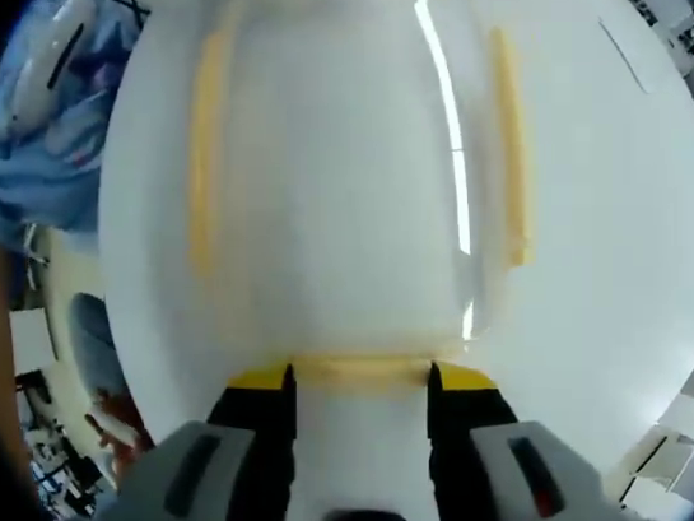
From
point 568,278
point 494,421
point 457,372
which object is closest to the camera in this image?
point 494,421

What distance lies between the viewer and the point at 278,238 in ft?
0.384

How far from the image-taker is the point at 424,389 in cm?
12.4

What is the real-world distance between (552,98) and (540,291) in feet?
0.379

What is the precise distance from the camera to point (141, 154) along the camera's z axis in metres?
0.115

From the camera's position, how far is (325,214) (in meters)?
0.115

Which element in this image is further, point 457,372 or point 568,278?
point 568,278

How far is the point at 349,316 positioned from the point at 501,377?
9.4 centimetres

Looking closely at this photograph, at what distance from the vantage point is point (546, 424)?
5.00 inches

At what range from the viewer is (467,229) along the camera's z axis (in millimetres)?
114

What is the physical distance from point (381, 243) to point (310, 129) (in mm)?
61

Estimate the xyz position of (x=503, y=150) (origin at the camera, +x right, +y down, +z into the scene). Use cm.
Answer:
(7.7, -5.4, 10.8)

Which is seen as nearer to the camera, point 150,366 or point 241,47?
point 241,47

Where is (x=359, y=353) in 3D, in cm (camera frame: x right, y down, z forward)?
(0.6, 4.4, 12.3)

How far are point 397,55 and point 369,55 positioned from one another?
0.014 m

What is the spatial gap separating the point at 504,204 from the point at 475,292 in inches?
1.78

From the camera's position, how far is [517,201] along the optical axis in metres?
0.111

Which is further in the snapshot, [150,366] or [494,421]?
[150,366]

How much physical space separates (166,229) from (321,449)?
0.496 feet

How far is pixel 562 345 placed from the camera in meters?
0.119

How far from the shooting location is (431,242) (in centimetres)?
11.5

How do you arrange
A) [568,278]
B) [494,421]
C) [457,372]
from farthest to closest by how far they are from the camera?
[568,278]
[457,372]
[494,421]

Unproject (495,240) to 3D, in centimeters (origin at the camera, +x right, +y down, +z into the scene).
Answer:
(7.1, -0.9, 11.4)
